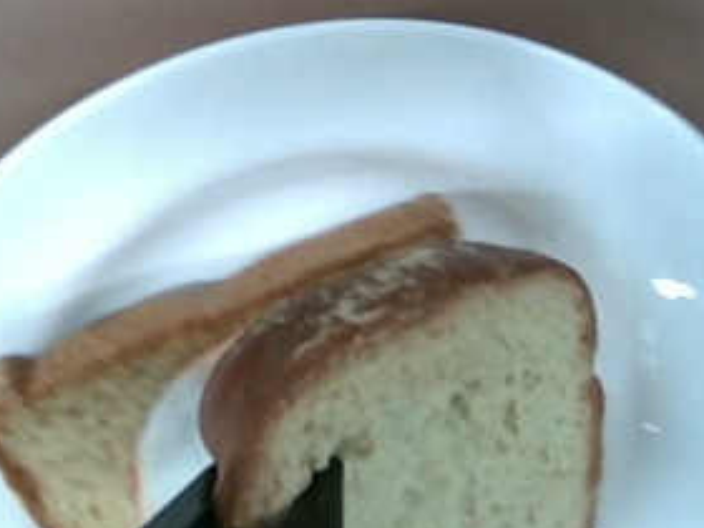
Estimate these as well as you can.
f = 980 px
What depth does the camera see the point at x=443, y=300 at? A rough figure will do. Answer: 17 cm.
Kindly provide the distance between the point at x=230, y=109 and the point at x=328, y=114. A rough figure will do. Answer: 2 cm.
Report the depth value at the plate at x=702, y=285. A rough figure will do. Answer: 23 cm.
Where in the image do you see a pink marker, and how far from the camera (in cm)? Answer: Not found.
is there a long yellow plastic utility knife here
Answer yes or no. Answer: No.
